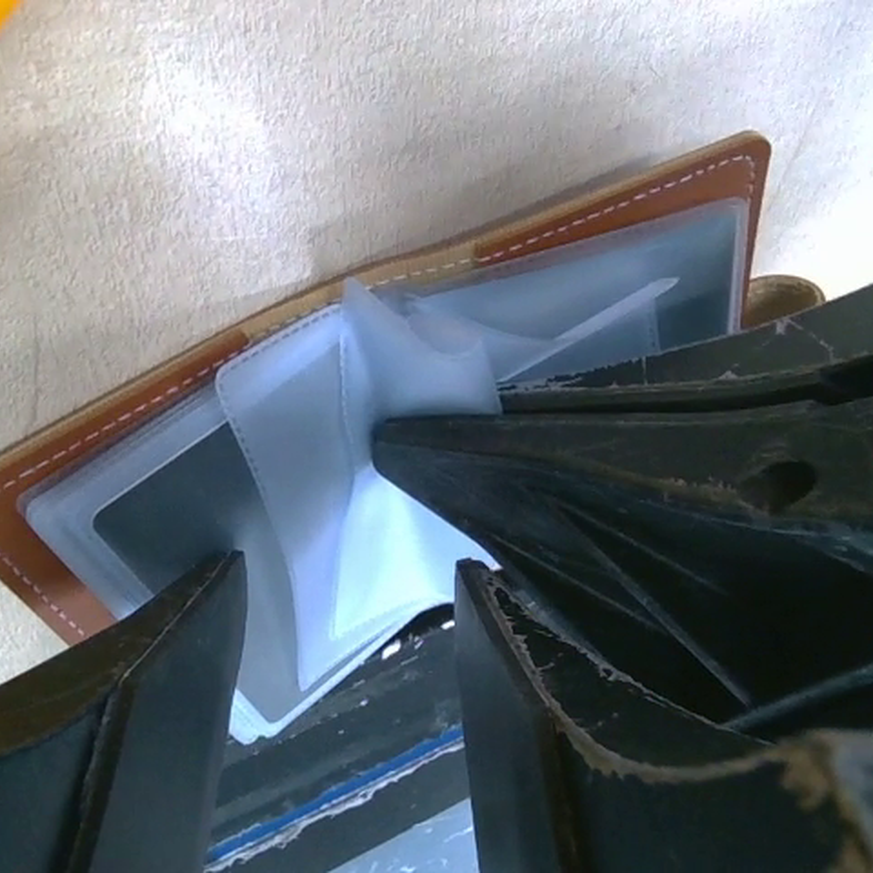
If every pixel's y were replaced by height minus y, which side would the wallet at pixel (208, 462) land on, left or right? Left
With 12 o'clock as straight ahead, which is closer to the direction of the wallet at pixel (208, 462) for a viewer at the camera looking where it looks: 9 o'clock or 3 o'clock? 9 o'clock
